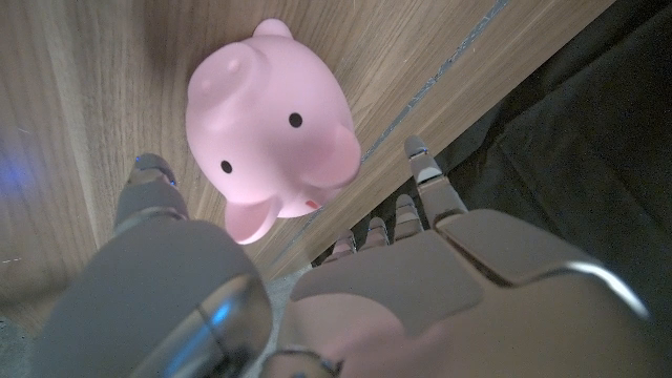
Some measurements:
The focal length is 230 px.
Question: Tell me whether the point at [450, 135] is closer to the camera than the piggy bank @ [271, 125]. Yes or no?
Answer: no

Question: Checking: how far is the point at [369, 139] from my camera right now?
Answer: Looks like 368 millimeters.

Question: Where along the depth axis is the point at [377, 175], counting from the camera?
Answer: Roughly 508 millimeters.

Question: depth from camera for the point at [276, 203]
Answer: About 148 millimeters.

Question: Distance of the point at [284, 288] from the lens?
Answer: About 1003 millimeters.

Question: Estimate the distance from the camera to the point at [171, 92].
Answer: Its depth is about 178 millimeters.

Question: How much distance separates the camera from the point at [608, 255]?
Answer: I'd estimate 381 millimeters.

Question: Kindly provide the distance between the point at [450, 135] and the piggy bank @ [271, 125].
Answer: About 487 millimeters, straight-line.

